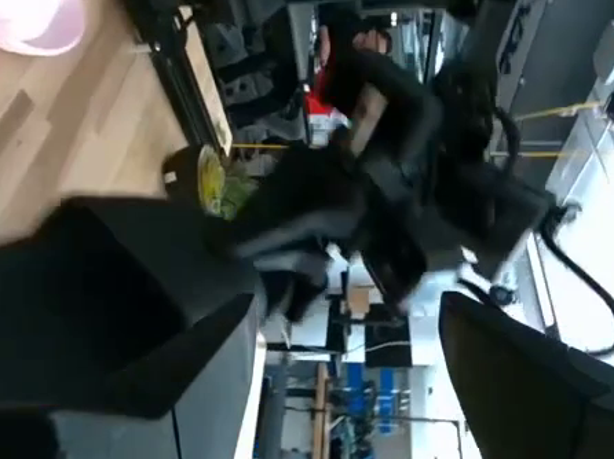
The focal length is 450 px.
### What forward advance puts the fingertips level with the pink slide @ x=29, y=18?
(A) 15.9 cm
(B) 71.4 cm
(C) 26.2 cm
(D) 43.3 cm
C

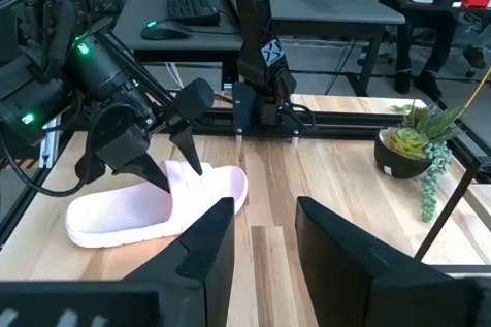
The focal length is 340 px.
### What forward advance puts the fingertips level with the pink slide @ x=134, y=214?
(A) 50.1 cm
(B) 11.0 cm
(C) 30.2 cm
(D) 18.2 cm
C

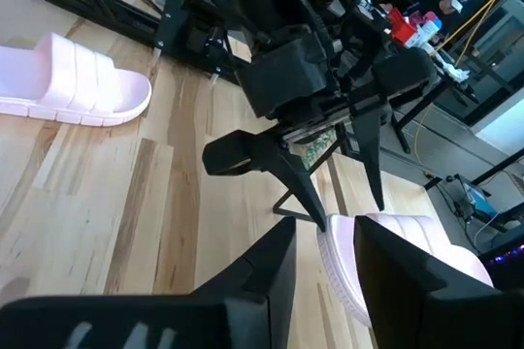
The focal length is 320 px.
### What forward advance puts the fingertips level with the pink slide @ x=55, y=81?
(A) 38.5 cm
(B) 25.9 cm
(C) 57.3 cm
B

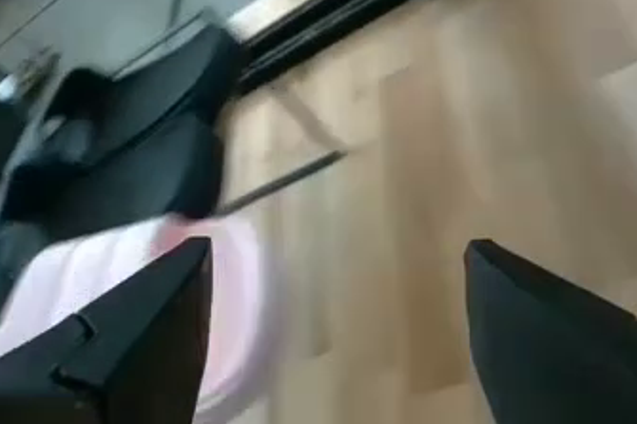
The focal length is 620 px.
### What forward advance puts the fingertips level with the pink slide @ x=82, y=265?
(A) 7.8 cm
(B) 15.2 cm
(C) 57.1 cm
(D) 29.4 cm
B

